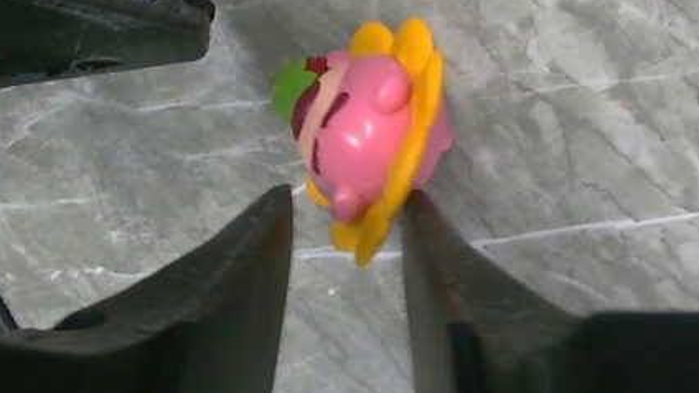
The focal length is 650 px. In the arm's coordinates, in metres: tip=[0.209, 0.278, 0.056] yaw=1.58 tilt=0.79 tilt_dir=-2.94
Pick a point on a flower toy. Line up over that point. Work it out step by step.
Flower toy: pixel (363, 108)
Going straight down, the gripper lands at: (343, 202)
Gap right in the image ≈ 0.006 m
Gap up in the image ≈ 0.023 m
Image right, in the arm's axes = (cos(yaw), sin(yaw)) = (cos(1.58), sin(1.58)) = (-0.009, 1.000)
Image up, in the arm's axes = (-sin(yaw), cos(yaw)) = (-1.000, -0.009)
Move = gap right * image right + gap up * image up = 0.006 * (-0.009, 1.000) + 0.023 * (-1.000, -0.009) = (-0.023, 0.006) m
Goal = tip + move = (0.209, 0.278) + (-0.023, 0.006) = (0.186, 0.284) m
Distance to move = sqrt((-0.023)^2 + 0.006^2) = 0.024 m
Lined up before moving (within 0.02 m)? 0.024 >= 0.02, so no
